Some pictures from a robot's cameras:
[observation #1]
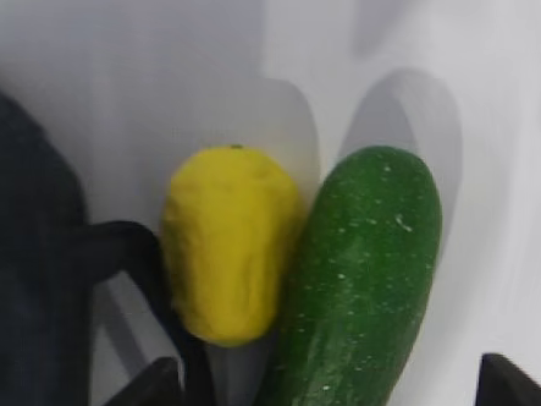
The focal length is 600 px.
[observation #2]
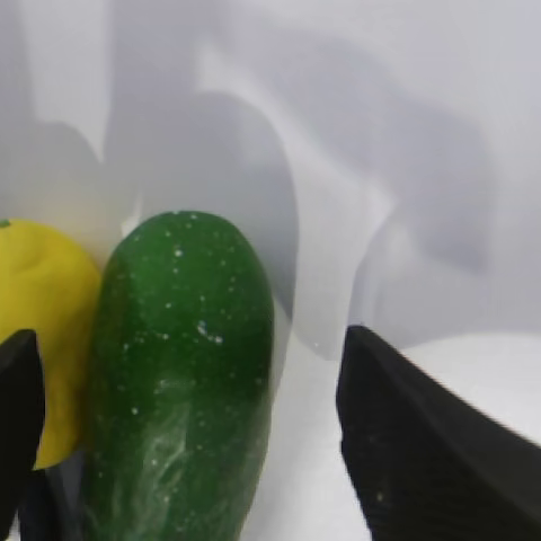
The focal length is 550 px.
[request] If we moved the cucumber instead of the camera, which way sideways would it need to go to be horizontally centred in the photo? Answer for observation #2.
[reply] right
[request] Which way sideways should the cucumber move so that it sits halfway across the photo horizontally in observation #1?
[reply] left
